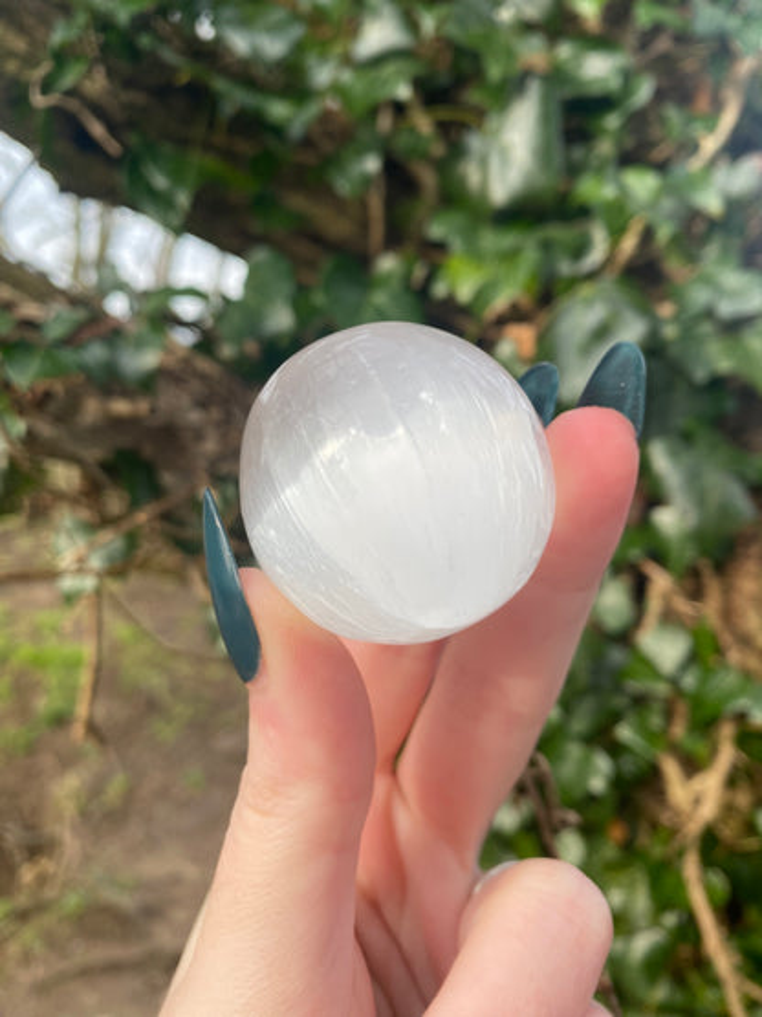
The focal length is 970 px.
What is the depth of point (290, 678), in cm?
14.7
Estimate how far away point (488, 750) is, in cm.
20.0
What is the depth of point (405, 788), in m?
0.21
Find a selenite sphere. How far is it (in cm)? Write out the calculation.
Pixel: (394, 484)
Edge pixels: (314, 345), (475, 620)
Apparent span = √((475 − 314)² + (620 − 345)²) = 319 px
True span ≈ 4.9 cm
Distance from the camera = focal length × true span / apparent span = 970 × 4.9 / 319 = 14.9 cm
